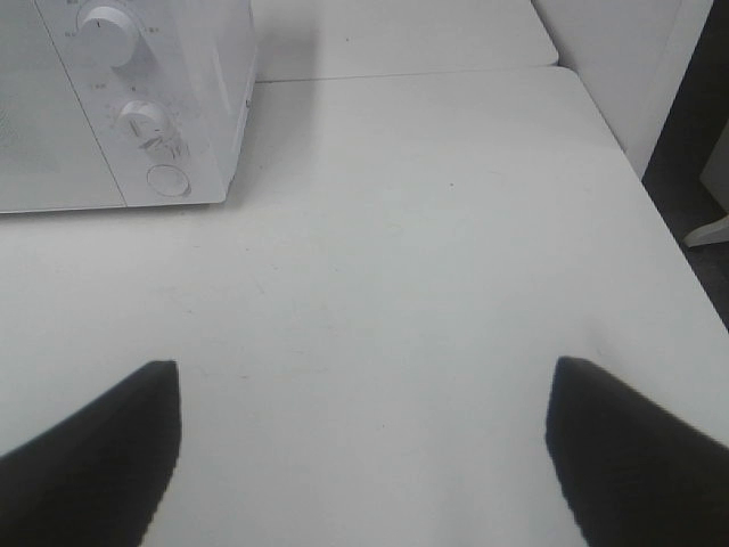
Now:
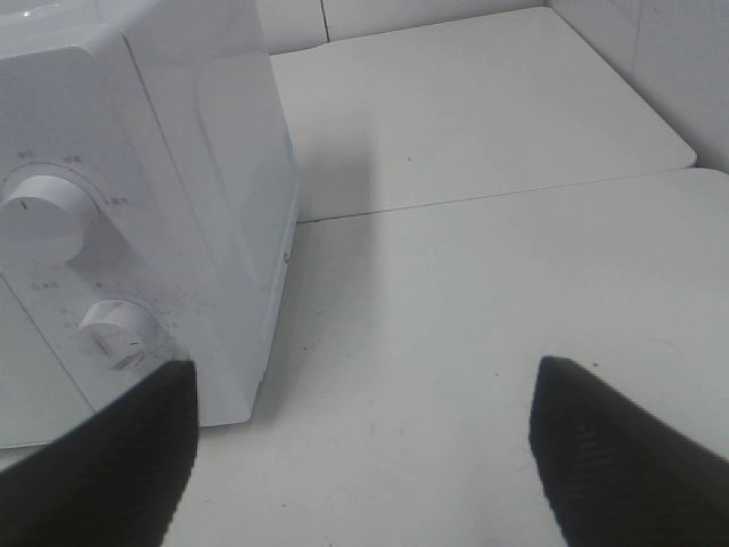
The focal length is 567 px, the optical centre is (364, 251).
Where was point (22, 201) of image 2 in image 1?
[97, 21]
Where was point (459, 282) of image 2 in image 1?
[375, 131]
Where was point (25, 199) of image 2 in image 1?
[99, 20]
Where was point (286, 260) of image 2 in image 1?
[247, 106]
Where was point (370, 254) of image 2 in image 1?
[311, 108]
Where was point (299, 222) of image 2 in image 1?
[256, 81]
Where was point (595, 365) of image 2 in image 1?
[454, 183]
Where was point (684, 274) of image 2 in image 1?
[525, 133]
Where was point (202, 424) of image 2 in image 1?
[190, 201]
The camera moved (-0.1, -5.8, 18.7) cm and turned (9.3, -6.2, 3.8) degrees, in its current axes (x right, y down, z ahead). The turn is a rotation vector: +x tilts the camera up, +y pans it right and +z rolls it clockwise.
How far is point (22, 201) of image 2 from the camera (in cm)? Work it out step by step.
Same point in image 1: (97, 21)
Lens distortion: small
Without the rotation = (97, 21) rotated by (-9.3, 6.2, -3.8) degrees = (169, 144)
Parallax in x = 169 - 22 = 147 px
Pixels from centre = 169 - 364 = -195 px
Depth = (focal length * move right - pixels from centre * move ahead) / parallax = (567 * (-0.1) - (-195) * 18.7) / 147 = (-56.7 - (-3646.5)) / 147 = 3589.8 / 147 = 24.4 cm
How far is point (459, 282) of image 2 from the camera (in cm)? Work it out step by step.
Same point in image 1: (375, 131)
Lens distortion: small
Without the rotation = (375, 131) rotated by (-9.3, 6.2, -3.8) degrees = (431, 222)
Parallax in y = 222 - 282 = -60 px
Pixels from centre = 222 - 251 = -29 px
Depth = (focal length * move down - pixels from centre * move ahead) / parallax = (567 * (-5.8) - (-29) * 18.7) / (-60) = (-3288.6 - (-542.3)) / (-60) = -2746.3 / (-60) = 45.8 cm
